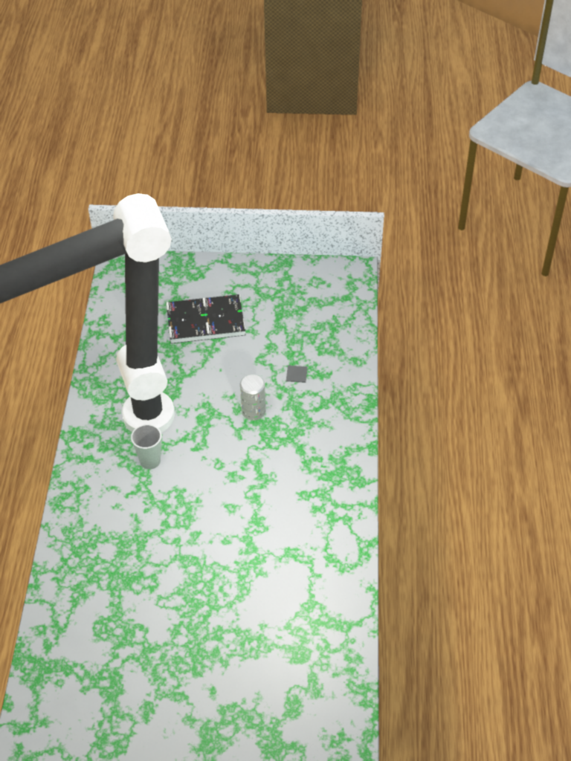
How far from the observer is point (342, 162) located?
15.763 ft

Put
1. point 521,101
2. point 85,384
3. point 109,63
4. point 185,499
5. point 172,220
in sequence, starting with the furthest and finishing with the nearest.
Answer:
point 109,63, point 521,101, point 172,220, point 85,384, point 185,499

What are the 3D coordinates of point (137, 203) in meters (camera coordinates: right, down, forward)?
(-0.335, -0.398, 2.671)

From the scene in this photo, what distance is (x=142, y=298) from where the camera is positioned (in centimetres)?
280.7

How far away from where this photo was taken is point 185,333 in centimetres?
337.4

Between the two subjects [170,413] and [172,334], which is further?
[172,334]

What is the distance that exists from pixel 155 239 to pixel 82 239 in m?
0.164

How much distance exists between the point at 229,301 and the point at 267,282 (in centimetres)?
14.5

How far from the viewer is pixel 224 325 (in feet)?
11.131

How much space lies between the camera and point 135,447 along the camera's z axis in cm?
301.9

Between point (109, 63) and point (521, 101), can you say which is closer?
point (521, 101)

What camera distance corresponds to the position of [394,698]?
3.333m

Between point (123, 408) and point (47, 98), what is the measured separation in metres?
2.375

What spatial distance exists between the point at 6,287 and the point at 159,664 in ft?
3.060

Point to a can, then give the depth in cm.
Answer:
[253,397], 311.4 cm

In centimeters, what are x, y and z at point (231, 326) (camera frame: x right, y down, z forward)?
(-15.4, -15.4, 338.9)

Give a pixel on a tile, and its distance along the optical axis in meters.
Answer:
(297, 374), 3.293 meters

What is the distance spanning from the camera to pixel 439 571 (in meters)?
3.592

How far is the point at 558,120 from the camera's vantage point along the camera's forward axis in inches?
166.78
